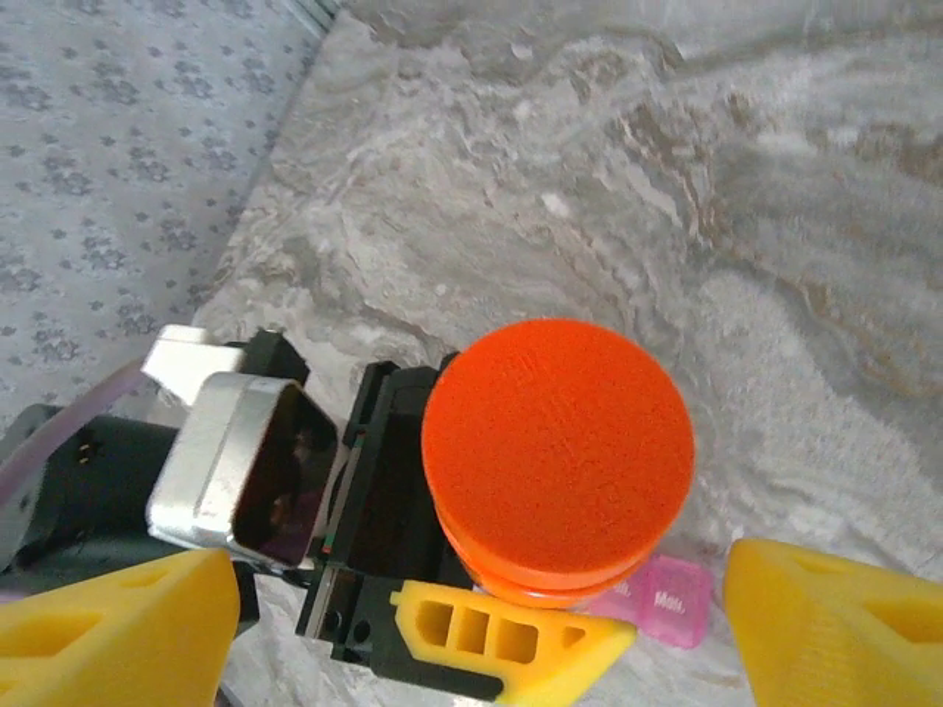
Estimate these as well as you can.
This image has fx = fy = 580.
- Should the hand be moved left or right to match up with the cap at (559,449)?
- Right
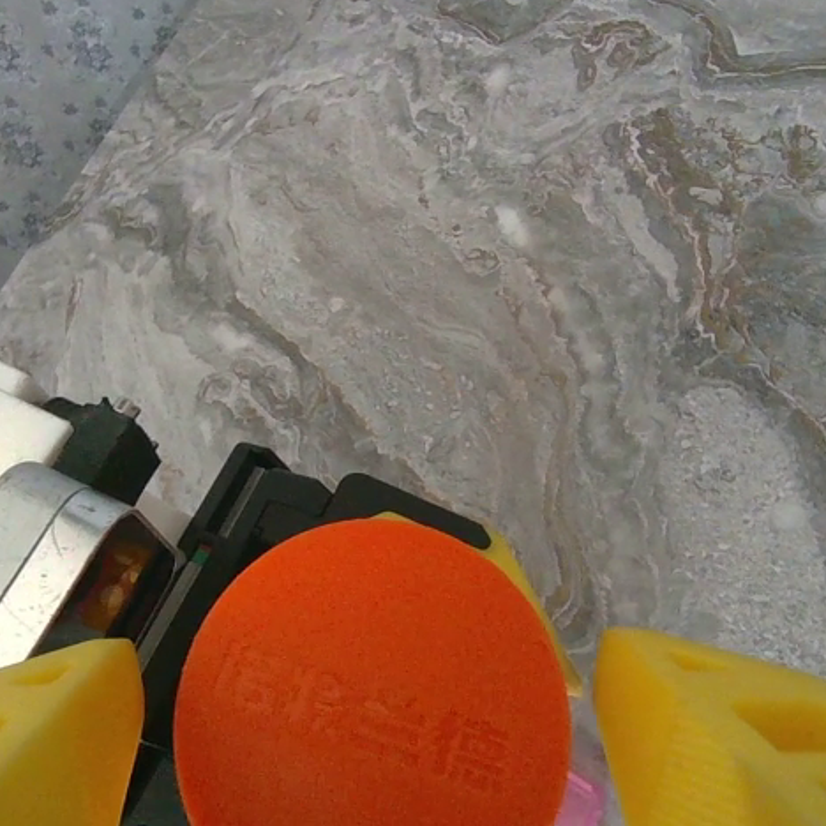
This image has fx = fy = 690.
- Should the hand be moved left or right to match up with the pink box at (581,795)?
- Right
